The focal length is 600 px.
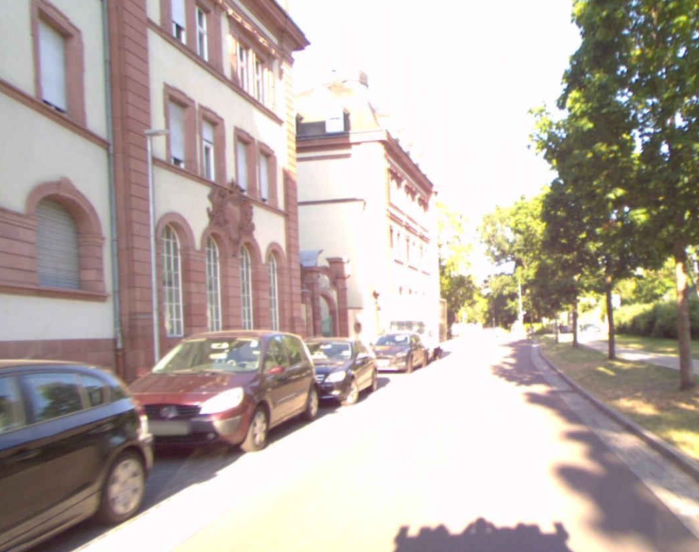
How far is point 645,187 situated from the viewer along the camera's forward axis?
31.9 feet

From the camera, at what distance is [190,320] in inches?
822

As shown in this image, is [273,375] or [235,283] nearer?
[273,375]

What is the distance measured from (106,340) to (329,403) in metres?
7.74

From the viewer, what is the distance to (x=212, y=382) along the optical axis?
8.54 metres

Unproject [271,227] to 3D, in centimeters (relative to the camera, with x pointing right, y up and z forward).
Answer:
(-289, 193, 2670)

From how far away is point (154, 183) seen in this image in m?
19.8

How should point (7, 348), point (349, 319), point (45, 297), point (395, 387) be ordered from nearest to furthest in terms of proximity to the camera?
1. point (7, 348)
2. point (45, 297)
3. point (395, 387)
4. point (349, 319)

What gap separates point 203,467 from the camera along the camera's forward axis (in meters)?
8.17

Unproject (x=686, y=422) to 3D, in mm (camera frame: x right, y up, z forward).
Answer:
(4901, -2116, 7821)

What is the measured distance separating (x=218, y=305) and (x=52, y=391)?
59.7ft

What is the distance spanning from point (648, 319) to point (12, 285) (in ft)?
111

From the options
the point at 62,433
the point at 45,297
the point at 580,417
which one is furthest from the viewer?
the point at 45,297

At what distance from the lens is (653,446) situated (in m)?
6.93

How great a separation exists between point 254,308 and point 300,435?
15.4 meters

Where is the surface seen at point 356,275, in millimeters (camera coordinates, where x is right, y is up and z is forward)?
(899, -10, 43826)

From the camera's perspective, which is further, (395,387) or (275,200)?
(275,200)

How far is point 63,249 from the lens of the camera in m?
16.8

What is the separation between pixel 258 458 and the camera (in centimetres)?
826

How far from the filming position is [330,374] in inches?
503

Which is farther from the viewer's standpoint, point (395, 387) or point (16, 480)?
point (395, 387)

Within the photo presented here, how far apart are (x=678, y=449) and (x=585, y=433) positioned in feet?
6.53

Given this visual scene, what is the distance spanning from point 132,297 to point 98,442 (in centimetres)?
1355
